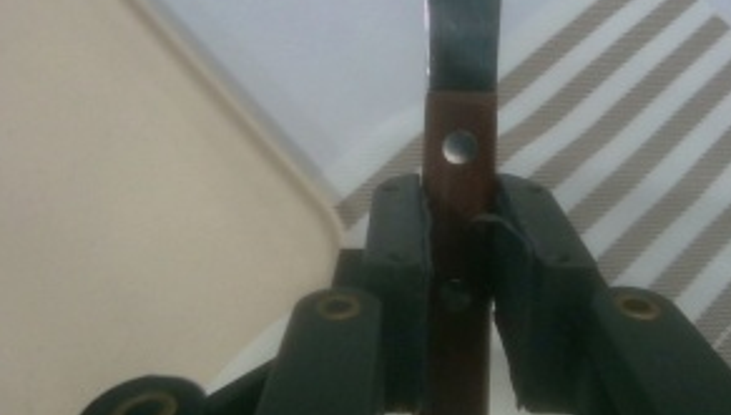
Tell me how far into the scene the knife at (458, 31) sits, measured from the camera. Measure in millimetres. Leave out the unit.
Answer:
89
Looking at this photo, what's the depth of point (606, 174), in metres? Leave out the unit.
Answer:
0.244
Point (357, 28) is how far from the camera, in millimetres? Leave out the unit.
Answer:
269
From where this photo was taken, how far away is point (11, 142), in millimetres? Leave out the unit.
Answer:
244
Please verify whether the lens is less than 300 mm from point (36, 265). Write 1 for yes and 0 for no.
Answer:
1
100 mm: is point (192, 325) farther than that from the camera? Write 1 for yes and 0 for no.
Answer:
1
